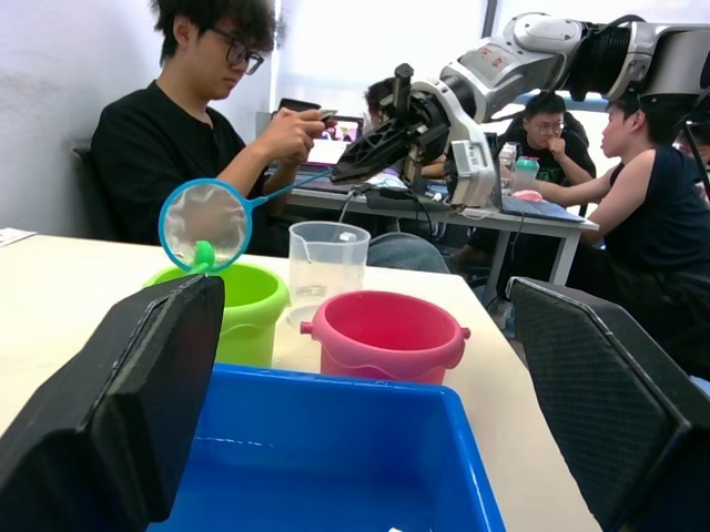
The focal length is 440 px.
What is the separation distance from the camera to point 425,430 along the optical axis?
0.870 ft

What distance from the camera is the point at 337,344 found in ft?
0.992

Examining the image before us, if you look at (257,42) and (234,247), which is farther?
(257,42)

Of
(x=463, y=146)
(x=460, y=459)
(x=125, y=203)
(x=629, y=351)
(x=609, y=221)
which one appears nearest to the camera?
(x=629, y=351)

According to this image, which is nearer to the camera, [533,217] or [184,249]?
[184,249]

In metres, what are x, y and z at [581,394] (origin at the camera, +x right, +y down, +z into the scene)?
(0.038, 0.021, 0.070)

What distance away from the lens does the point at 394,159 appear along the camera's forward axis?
0.337 m

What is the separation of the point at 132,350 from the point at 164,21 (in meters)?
0.963

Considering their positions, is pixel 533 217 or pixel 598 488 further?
pixel 533 217

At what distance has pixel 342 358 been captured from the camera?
11.75 inches

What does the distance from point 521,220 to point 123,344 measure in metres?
1.117

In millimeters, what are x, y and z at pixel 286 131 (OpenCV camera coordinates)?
(-121, -250, 795)

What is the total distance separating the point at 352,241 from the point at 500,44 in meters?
0.235

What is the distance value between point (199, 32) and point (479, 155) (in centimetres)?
73.5

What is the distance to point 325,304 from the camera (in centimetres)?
35.5

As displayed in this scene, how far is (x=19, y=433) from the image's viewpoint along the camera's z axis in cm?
5.6

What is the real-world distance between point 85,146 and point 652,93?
94.3cm

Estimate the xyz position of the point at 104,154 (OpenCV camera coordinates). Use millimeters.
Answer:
(-455, -207, 790)

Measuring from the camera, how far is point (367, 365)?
289 millimetres

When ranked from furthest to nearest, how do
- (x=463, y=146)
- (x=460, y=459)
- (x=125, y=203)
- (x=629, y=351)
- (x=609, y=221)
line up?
(x=609, y=221) > (x=125, y=203) > (x=463, y=146) > (x=460, y=459) > (x=629, y=351)

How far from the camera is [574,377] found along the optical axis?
73mm

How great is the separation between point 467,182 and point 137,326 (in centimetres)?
27.6

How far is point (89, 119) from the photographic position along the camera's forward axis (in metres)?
0.868
